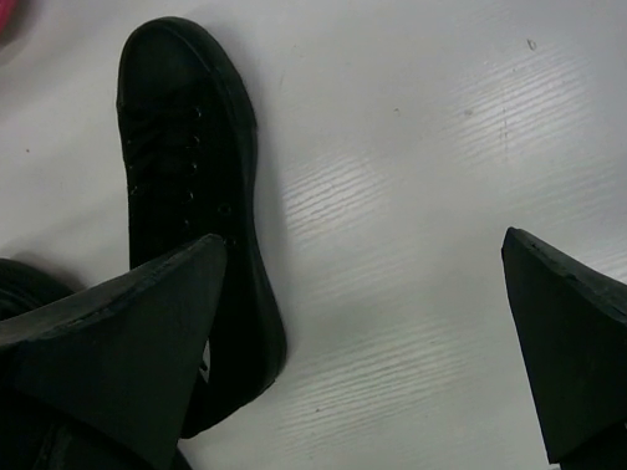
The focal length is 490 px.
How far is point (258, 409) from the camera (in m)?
0.330
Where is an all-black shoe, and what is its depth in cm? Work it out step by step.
Location: (184, 108)
Edge pixels: (130, 233), (253, 216)
Apparent size = sqrt((253 - 130)**2 + (233 - 216)**2) = 124 px
Real size ~ 8.2 cm
Distance from the camera = focal length * real size / apparent size = 490 * 8.2 / 124 = 32.4 cm
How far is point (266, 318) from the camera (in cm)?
29.6
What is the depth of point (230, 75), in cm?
31.7
